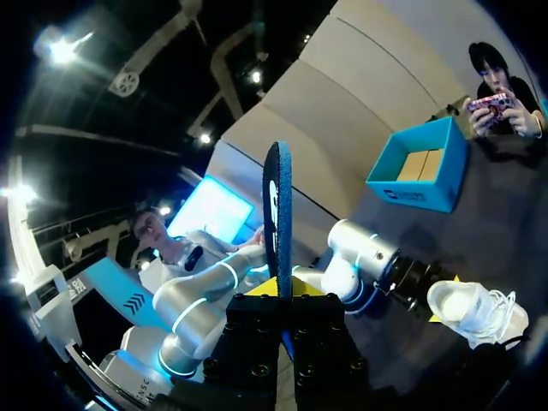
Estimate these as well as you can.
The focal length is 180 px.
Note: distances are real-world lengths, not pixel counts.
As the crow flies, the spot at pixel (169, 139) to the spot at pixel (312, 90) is 4.2 m.
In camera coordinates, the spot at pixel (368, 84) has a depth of 1.6 m.
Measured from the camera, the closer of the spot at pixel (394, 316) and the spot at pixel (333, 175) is the spot at pixel (394, 316).
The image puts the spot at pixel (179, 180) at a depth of 5.0 m.
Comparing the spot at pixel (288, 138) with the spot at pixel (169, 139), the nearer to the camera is the spot at pixel (288, 138).
